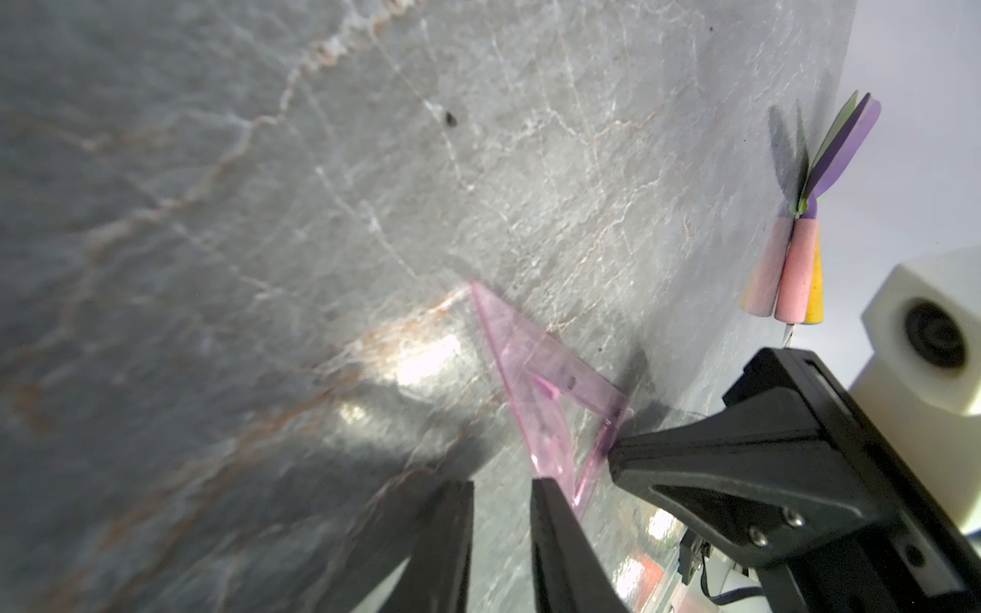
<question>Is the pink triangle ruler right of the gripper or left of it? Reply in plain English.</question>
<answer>The pink triangle ruler is positioned to the gripper's right.</answer>
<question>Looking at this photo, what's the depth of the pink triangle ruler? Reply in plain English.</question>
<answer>From where the picture was taken, the pink triangle ruler is about 112 millimetres away.</answer>
